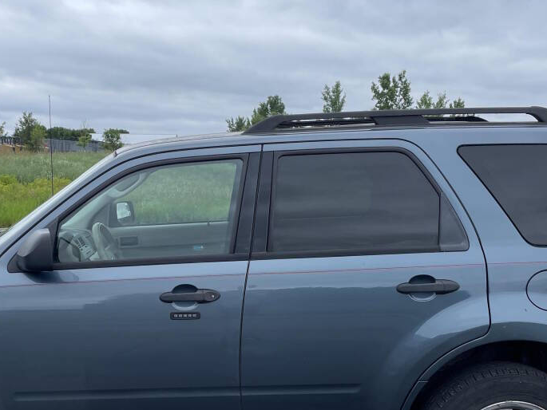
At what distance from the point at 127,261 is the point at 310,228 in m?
0.84

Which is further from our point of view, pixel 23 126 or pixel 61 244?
pixel 23 126

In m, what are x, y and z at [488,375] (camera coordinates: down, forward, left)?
(0.75, 3.39, -0.94)

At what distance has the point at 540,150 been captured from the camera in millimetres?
3638

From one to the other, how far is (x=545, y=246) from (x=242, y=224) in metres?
1.35

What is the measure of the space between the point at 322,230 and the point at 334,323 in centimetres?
44

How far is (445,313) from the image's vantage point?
132 inches

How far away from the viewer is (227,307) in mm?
3319

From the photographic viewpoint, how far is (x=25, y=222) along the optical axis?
3.56m

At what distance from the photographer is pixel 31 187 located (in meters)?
25.6

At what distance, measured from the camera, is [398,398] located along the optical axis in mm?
3372

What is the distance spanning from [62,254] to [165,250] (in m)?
0.47

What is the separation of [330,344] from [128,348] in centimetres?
89

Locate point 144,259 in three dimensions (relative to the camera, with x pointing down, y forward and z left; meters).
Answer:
(0.25, 3.42, 0.59)

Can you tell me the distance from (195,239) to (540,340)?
1.61 m

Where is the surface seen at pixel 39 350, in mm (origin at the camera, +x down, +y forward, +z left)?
(645, 3284, 1037)

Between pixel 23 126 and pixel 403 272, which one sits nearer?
pixel 403 272

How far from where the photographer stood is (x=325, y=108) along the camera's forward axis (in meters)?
30.0

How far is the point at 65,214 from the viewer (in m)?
3.45

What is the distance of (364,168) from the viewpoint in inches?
141
